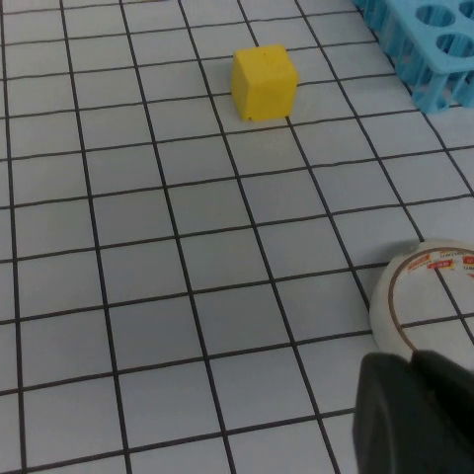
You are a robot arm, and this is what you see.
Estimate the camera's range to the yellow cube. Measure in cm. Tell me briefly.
Depth: 42.4 centimetres.
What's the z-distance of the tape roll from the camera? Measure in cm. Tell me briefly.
I'd say 36.2 centimetres.
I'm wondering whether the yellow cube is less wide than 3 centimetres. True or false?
false
